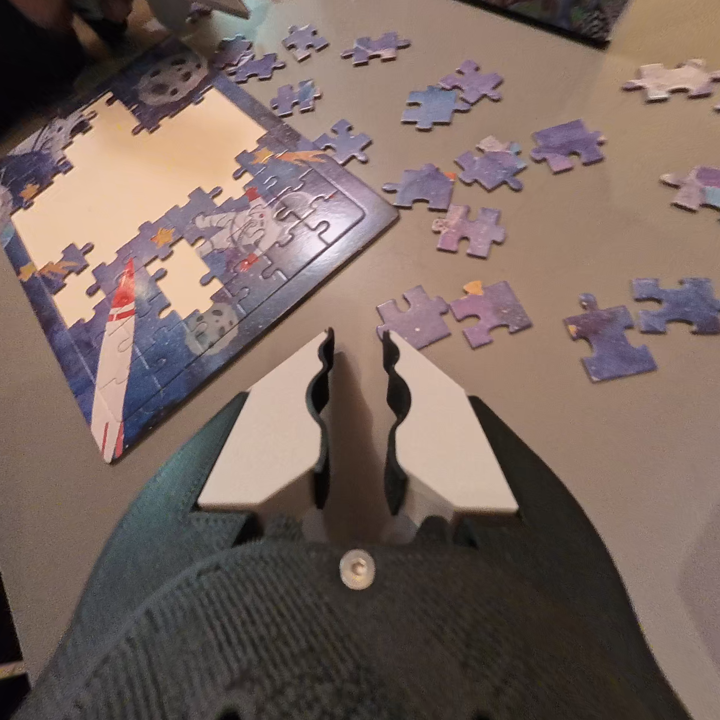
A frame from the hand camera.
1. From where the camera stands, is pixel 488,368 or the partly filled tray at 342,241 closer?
Pixel 488,368.
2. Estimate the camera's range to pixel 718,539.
About 11.3 cm.
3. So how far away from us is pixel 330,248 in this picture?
About 18.0 cm.
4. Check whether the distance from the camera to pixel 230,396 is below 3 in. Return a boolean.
False
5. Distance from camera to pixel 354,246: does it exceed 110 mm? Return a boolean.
True
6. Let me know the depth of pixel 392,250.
About 17.4 cm.
